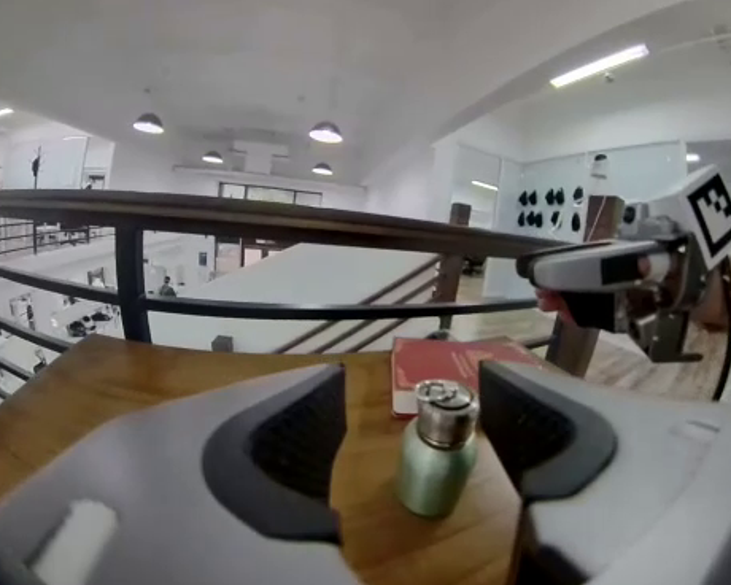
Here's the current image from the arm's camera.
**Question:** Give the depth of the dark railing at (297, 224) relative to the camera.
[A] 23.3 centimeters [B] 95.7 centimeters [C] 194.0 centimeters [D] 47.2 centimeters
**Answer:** [D] 47.2 centimeters

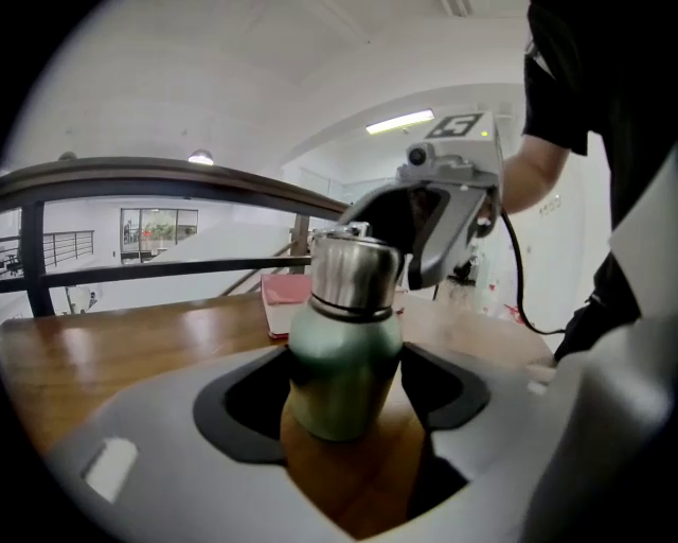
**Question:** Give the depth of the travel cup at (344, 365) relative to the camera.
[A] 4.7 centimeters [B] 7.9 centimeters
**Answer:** [B] 7.9 centimeters

